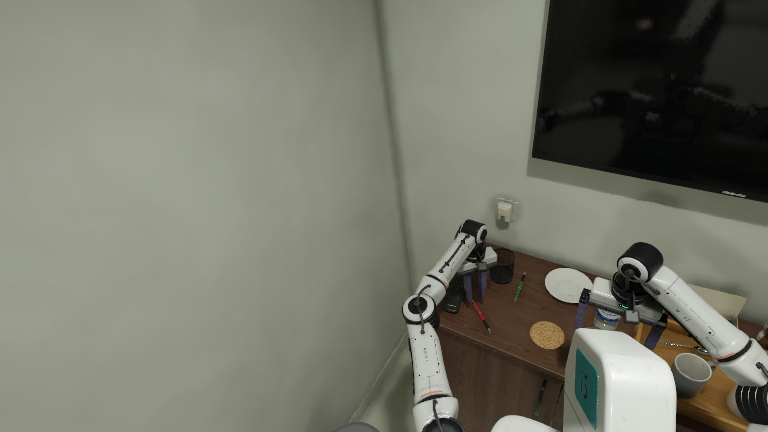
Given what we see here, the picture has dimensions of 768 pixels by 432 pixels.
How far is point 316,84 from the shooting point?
114.7cm

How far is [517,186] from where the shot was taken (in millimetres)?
1417

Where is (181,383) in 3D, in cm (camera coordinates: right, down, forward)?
(-48.5, 40.1, 101.8)

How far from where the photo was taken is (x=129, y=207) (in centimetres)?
79.9

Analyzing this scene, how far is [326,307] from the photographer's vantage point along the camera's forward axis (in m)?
1.49

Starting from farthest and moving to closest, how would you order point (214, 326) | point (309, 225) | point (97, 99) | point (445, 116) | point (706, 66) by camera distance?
point (445, 116) > point (309, 225) > point (214, 326) > point (706, 66) > point (97, 99)

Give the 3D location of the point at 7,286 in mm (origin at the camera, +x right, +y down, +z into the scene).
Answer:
(-591, 111, 667)

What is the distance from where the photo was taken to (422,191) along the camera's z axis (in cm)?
167.0

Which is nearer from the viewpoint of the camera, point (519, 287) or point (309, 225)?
point (309, 225)

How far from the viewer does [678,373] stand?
3.506ft

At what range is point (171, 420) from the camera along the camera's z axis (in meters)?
1.02

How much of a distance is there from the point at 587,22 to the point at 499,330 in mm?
885

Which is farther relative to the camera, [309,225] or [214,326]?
[309,225]

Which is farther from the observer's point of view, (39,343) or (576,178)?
(576,178)

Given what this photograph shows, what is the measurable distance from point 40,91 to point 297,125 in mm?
568

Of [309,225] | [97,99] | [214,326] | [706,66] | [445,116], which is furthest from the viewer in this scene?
[445,116]

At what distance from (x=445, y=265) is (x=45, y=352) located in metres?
0.85

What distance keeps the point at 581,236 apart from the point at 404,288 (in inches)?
35.11

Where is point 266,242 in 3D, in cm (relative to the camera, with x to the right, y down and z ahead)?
(-31.6, 7.1, 114.2)

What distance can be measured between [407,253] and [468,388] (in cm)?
64.4

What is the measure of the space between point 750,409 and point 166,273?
43.83 inches

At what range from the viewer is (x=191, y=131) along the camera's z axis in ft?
2.85

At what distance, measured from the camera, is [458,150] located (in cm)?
145.5
